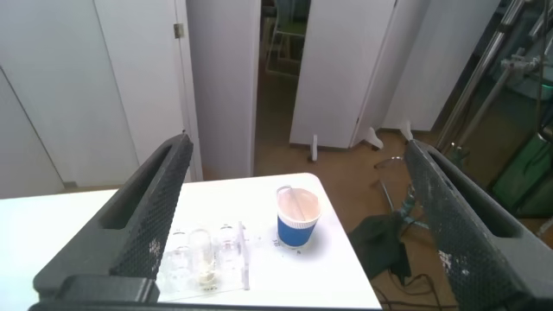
Q1. longest dimension the blue-sleeved paper cup
Answer in metres.
A1. 0.102 metres

Q2. With the gripper opened to 0.04 metres, will the blue-sleeved paper cup fit between the fingers? True or false?
A2. False

Q3. From where this photo was taken, how far away is the blue-sleeved paper cup? Answer in metres.
A3. 0.476 metres

